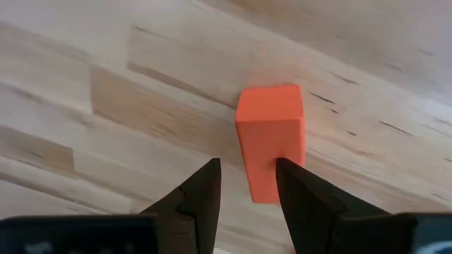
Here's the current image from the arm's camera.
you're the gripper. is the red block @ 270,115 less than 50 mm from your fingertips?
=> yes
